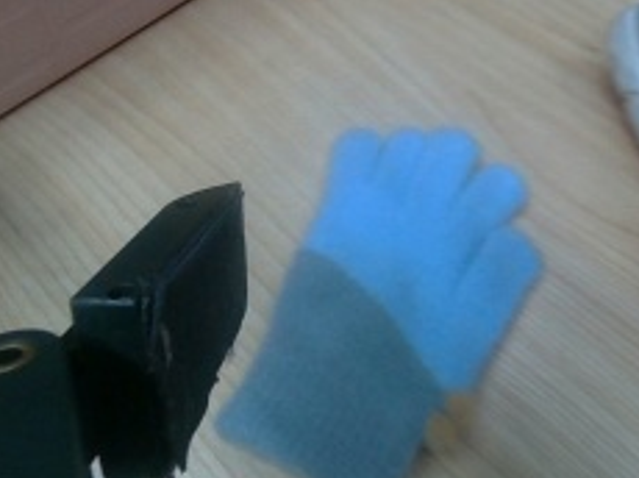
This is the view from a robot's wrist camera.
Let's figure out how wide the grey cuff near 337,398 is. About 5.4 centimetres
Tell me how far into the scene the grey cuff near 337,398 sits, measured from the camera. About 17.8 centimetres
